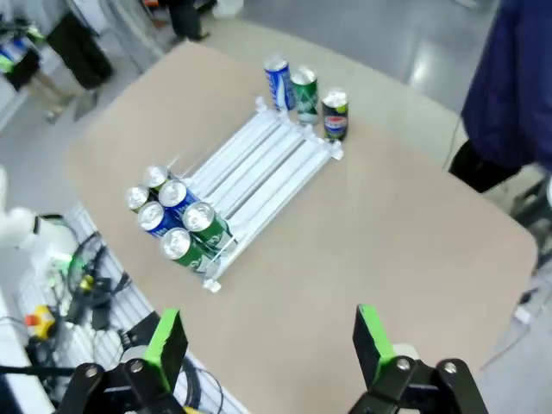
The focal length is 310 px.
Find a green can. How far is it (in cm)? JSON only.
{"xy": [304, 78], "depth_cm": 57.3}
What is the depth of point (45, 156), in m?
2.264
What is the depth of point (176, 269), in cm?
61.0
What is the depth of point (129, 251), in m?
0.649
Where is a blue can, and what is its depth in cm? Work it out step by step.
Position in the image: (156, 220)
Opposite edges: (148, 232), (167, 211)
Size in the image = √((167 - 148)² + (232 - 211)²) = 28 px
Actual size ≈ 4.6 cm
Distance from the camera = focal length · actual size / size in the image = 310 · 4.6 / 28 = 50.9 cm
